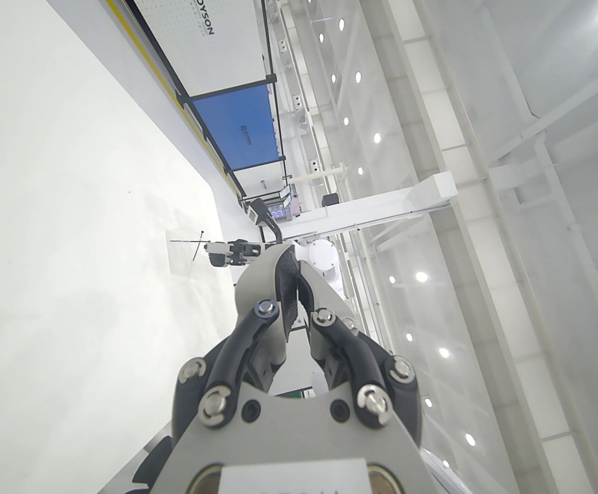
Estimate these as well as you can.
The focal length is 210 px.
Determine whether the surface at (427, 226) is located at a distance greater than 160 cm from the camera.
Yes
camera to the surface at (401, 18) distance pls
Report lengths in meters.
I'd estimate 2.580 m.
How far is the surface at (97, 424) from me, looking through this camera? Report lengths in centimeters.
It's roughly 22.2 cm from the lens.
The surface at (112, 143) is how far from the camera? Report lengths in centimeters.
I'd say 32.1 cm.
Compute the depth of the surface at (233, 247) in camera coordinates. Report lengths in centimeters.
That's 44.4 cm.
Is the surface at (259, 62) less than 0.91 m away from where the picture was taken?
No
